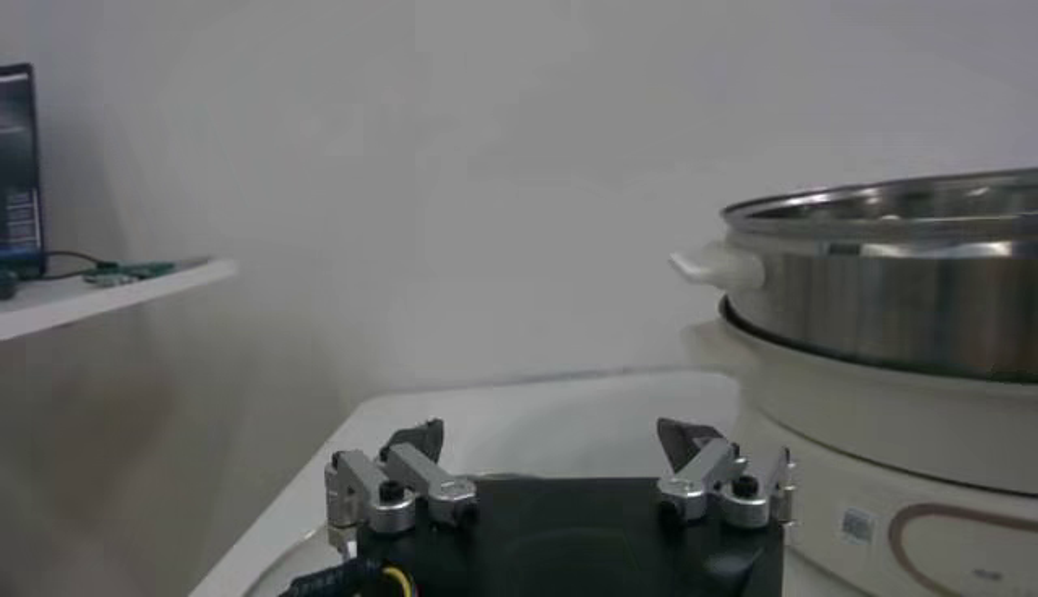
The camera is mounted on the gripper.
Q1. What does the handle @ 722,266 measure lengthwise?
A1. About 5.5 cm, I think.

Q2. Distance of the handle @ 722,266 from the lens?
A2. Roughly 32.9 cm from the viewpoint.

